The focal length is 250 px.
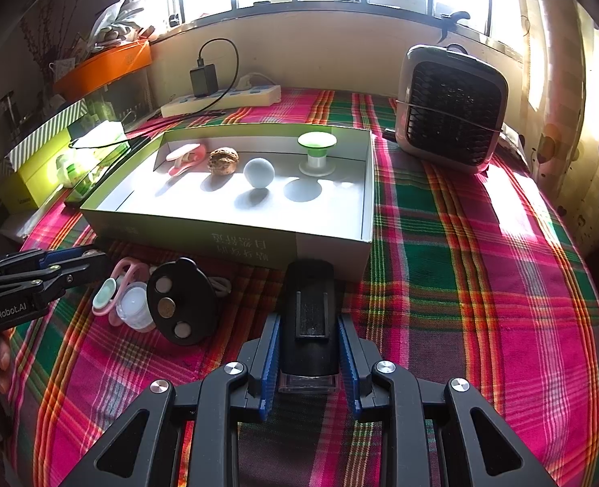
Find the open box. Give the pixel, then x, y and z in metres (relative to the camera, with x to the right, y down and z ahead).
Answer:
[186,233], at (-0.069, -0.007, 0.141)

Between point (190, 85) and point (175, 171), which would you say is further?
point (190, 85)

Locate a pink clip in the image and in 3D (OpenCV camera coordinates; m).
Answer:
[185,157], at (-0.119, -0.091, 0.230)

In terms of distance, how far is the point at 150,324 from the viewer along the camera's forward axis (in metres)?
0.119

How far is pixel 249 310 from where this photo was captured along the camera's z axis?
13.4 centimetres

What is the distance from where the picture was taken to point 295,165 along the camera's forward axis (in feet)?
0.751

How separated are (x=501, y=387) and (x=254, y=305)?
15.5 centimetres

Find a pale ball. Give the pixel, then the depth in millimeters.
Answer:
(258, 172), 194 millimeters

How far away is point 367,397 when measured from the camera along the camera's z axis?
6.5cm

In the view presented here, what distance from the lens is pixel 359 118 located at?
33.7cm

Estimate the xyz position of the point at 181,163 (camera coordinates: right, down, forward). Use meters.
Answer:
(-0.123, -0.084, 0.230)

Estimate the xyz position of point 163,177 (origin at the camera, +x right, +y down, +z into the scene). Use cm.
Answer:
(-14.9, -7.4, 23.7)

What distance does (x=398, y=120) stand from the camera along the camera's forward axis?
0.764 ft

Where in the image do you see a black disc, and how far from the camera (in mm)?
(179, 302), 117 mm

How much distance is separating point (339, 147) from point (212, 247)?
156 millimetres

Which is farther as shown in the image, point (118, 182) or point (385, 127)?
point (385, 127)

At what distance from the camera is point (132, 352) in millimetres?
114

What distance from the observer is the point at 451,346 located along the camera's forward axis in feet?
0.363

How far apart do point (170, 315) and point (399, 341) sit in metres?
0.120

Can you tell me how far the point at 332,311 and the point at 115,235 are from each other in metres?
0.186

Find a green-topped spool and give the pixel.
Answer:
(316,152)

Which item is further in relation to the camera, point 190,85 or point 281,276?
point 190,85

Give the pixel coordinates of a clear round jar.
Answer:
[134, 304]
